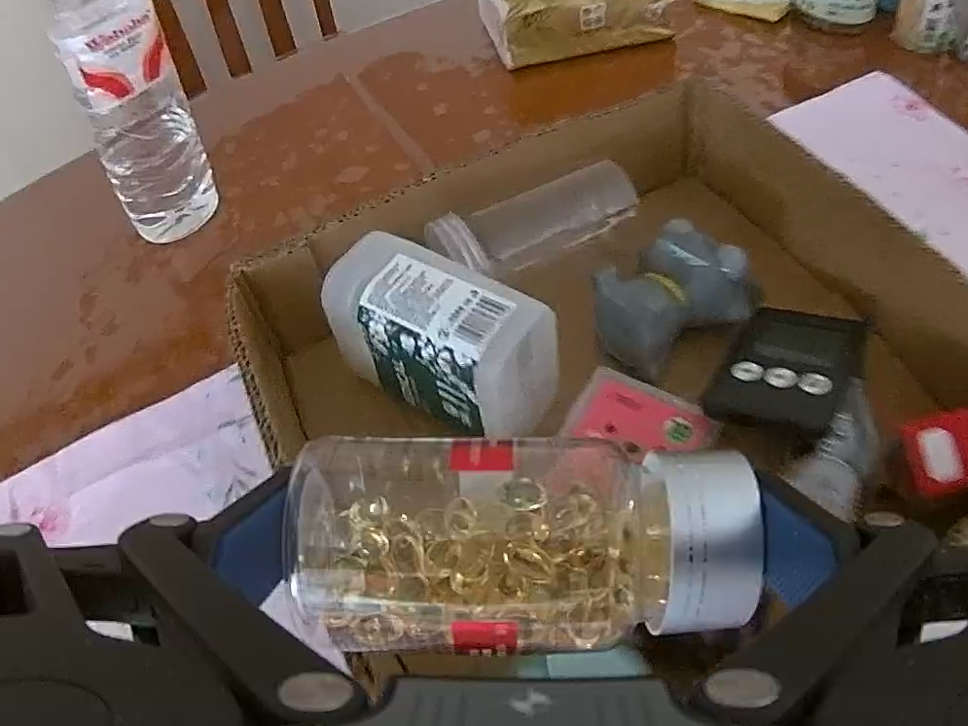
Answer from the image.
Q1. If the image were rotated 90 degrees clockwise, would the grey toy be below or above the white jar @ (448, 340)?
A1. Below.

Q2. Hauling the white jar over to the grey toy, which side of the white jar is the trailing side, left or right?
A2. Left.

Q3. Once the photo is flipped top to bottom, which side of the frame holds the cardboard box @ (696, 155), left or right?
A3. Right.

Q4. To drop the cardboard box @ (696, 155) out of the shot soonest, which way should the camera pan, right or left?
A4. Left.

